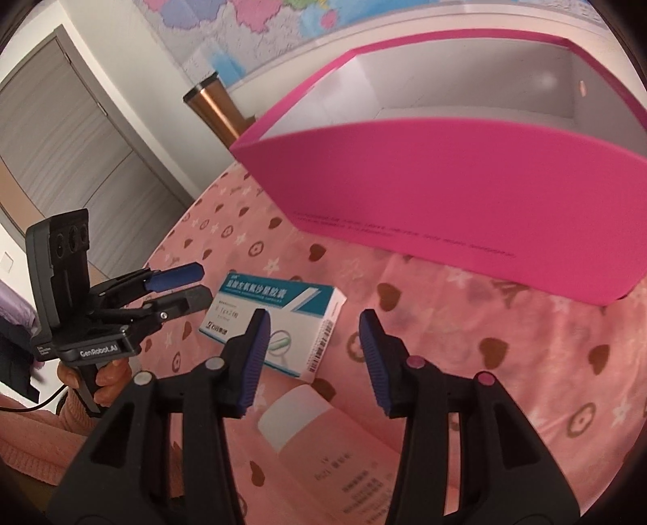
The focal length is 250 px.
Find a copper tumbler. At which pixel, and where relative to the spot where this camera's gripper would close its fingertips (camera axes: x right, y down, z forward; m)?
(214, 108), offset (-0.189, -0.309, 0.255)

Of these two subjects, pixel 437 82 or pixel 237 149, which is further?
pixel 437 82

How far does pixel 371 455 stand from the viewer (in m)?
0.08

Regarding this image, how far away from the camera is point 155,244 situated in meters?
1.25

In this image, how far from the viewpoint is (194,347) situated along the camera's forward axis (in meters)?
0.21

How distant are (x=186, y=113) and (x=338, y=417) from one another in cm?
98.3

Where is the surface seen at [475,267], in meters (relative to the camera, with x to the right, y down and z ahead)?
(0.101, 0.009, 0.131)

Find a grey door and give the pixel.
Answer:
(72,133)

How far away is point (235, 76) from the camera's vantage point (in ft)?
1.46

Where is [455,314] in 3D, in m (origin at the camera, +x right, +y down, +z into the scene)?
(0.085, 0.037, 0.129)

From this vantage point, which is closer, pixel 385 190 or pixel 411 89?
pixel 385 190

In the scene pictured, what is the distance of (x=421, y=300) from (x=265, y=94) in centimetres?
52.2

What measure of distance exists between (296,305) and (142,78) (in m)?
1.10

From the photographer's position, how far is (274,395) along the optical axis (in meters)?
0.15

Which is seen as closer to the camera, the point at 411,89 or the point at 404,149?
the point at 404,149

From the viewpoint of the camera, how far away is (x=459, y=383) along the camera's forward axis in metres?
0.07

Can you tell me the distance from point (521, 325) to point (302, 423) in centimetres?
13.1

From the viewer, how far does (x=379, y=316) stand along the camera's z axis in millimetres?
154

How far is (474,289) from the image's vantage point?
5.14 inches

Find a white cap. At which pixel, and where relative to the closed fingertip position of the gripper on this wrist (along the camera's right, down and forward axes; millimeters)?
(291, 423), offset (-12, 50, -25)
